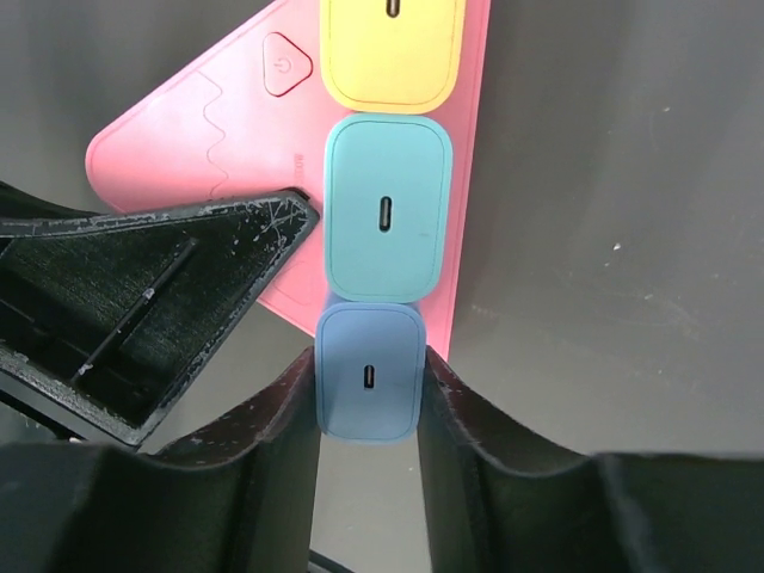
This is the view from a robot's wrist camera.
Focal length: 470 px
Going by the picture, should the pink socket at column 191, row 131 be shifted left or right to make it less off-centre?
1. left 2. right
2.
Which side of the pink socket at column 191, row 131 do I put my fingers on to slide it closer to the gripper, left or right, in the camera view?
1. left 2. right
1.
